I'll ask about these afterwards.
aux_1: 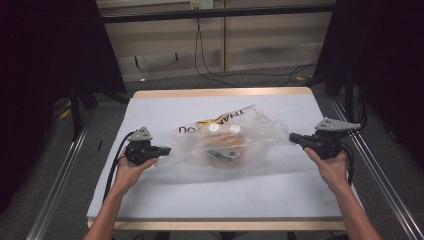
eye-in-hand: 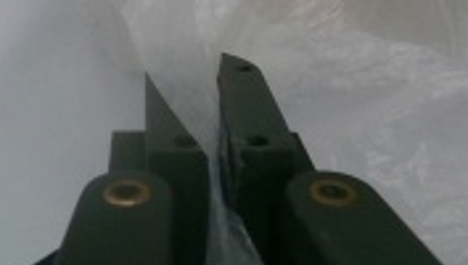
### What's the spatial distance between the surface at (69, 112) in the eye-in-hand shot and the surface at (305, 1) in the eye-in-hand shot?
8.4 cm

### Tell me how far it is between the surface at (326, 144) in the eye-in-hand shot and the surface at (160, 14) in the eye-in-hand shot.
7.8 cm

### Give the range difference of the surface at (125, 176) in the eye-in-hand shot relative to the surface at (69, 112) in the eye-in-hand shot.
-9.7 cm

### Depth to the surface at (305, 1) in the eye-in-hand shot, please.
19.0 cm

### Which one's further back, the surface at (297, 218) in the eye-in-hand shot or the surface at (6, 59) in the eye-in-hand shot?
The surface at (6, 59) in the eye-in-hand shot

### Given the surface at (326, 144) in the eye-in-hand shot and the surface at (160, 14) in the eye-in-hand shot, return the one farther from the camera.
The surface at (326, 144) in the eye-in-hand shot

